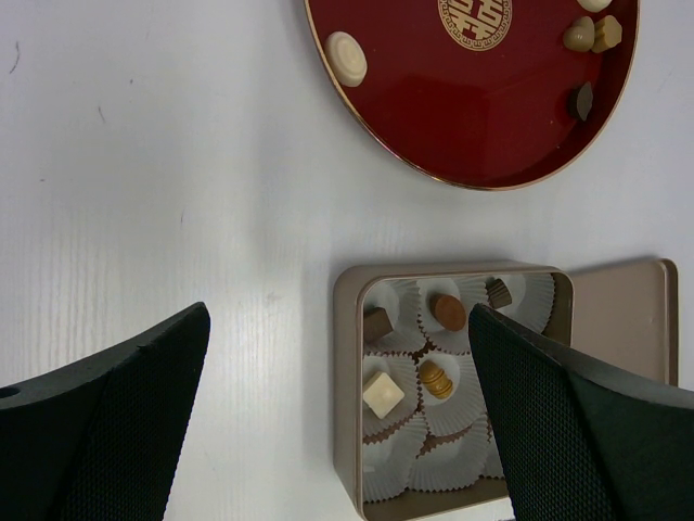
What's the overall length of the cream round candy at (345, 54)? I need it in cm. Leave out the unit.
3.7
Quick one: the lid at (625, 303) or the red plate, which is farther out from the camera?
lid
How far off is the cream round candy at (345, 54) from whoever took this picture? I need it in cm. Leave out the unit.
30.1
